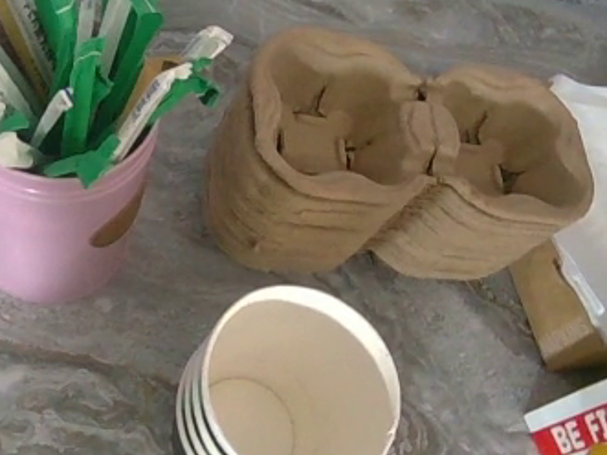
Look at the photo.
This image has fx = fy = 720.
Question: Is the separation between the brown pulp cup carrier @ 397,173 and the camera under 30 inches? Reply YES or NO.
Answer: YES

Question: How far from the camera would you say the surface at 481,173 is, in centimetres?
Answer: 48.1 centimetres

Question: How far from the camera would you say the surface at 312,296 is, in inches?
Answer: 12.9 inches

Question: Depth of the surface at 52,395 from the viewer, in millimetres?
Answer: 419 millimetres

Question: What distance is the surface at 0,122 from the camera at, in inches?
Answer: 10.9 inches

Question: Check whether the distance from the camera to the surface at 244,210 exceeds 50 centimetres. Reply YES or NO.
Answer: NO

